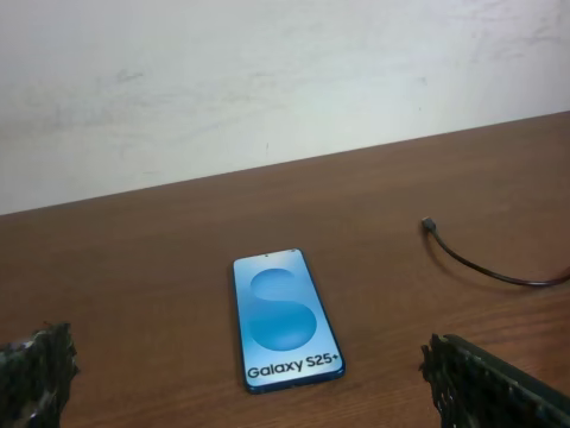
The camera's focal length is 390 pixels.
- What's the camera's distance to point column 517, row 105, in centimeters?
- Along the camera's viewing axis, point column 517, row 105 is 70.0 centimeters out.
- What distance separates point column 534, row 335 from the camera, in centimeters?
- Relative to the camera, point column 534, row 335 sits at a depth of 30.7 centimeters.
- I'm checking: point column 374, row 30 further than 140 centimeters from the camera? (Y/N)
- N
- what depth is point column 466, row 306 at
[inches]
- The distance between the lens and point column 466, row 306 is 13.3 inches.
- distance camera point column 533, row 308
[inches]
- Point column 533, row 308 appears at a camera distance of 13.0 inches.
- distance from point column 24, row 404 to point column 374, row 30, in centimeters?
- Measured in 3D, the distance from point column 24, row 404 to point column 374, row 30 is 61.9 centimeters.
